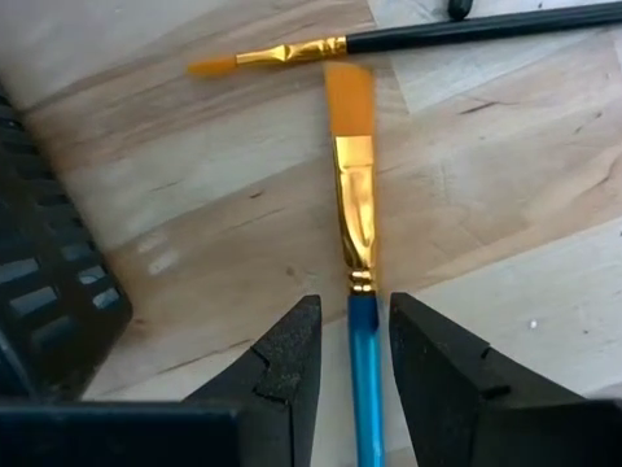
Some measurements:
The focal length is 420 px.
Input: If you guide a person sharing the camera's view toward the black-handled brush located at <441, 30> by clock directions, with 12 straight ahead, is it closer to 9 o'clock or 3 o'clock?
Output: 3 o'clock
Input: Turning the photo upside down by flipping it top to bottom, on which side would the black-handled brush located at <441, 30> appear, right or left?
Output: Right
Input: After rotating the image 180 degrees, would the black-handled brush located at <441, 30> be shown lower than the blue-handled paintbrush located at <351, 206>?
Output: Yes
